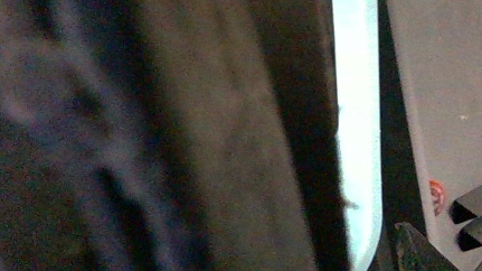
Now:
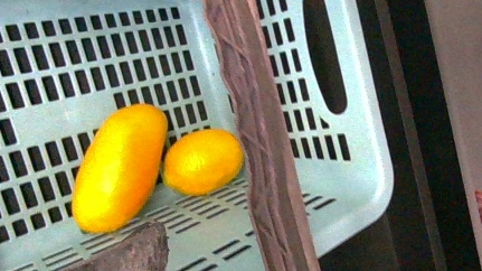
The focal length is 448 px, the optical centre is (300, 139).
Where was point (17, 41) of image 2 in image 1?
out of view
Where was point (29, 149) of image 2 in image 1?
out of view
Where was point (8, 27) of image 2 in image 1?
out of view
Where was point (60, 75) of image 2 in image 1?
out of view
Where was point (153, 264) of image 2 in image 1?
on the gripper
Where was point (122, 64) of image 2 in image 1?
out of view
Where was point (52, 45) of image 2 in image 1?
out of view
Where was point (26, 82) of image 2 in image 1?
out of view
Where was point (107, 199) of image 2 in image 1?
out of view
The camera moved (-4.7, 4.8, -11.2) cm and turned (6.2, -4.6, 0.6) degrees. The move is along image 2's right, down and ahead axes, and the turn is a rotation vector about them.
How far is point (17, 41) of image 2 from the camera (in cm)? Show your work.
In image 1: out of view, so can't triangulate
Depth: about 37.2 cm
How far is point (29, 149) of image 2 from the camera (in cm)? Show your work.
In image 1: out of view, so can't triangulate
Depth: about 37.5 cm
